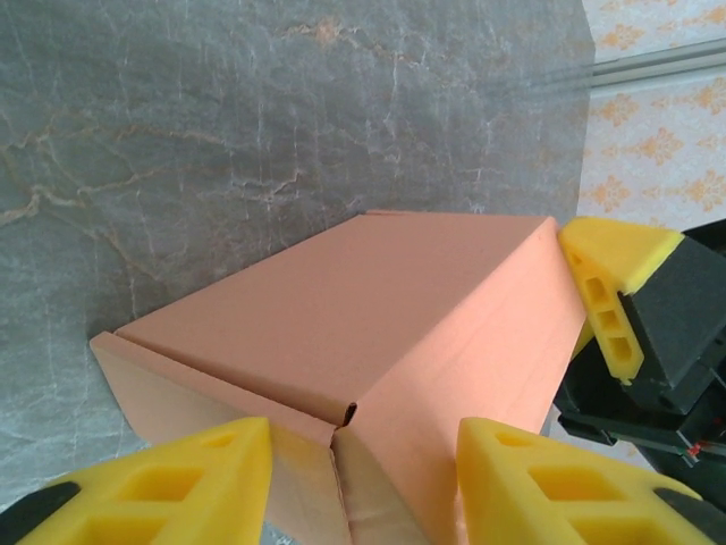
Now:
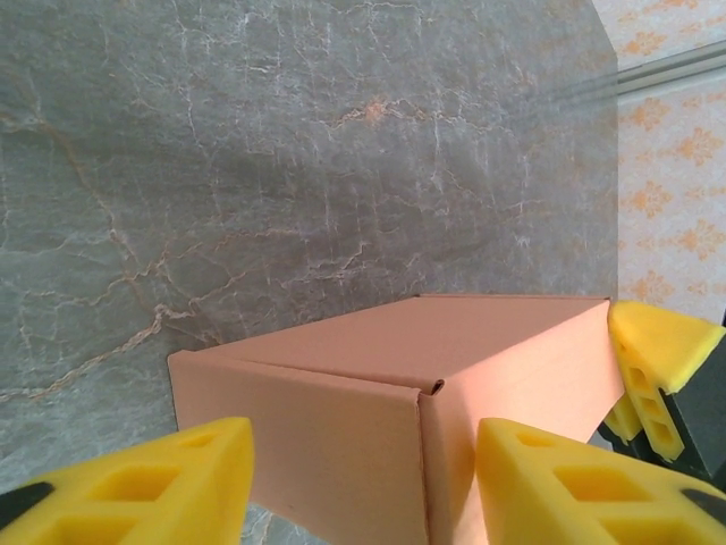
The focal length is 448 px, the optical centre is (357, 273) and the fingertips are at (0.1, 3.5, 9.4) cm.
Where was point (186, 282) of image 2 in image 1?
[76, 167]
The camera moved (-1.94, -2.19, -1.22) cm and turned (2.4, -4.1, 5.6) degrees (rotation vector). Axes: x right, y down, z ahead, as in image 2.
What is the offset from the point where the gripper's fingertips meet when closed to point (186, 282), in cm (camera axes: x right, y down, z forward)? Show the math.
In image 1: (76, 167)
Lens distortion: small
With the camera's turn undone = (76, 167) rotated by (-2.4, 4.1, -5.6) degrees = (113, 215)
Shift in x = 113 - 186 = -73 px
Pixels from centre = 113 - 357 = -244 px
Depth = (focal length * move right - pixels from centre * move ahead) / shift = (448 * (-1.94) - (-244) * (-1.22)) / (-73) = (-869.12 - 297.68) / (-73) = -1166.8 / (-73) = 16.0 cm
Right of the camera = (x - centre x) * depth / focal length = (186 - 357) * 16.0 / 448 = -6.1 cm
Down from the camera = (y - centre y) * depth / focal length = (282 - 273) * 16.0 / 448 = 0.3 cm
From the fingertips = (right, down, depth) - fingertips = (-6.1, 0.3, 16.0) - (0.1, 3.5, 9.4) = (-6.2, -3.2, 6.6) cm
Between the fingers? no
